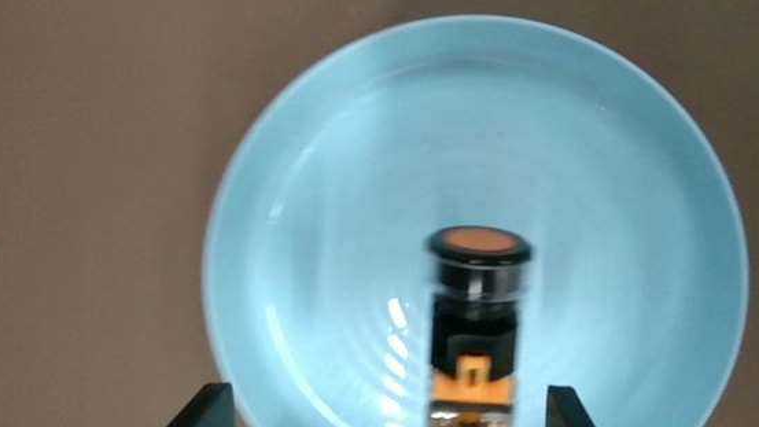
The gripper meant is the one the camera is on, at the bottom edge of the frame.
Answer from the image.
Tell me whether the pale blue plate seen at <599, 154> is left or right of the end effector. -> right
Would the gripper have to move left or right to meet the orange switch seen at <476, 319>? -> right
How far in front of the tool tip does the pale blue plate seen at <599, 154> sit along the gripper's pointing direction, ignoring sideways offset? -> 0.029 metres
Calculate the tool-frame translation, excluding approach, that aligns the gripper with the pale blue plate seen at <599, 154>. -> right 0.072 metres and up 0.081 metres
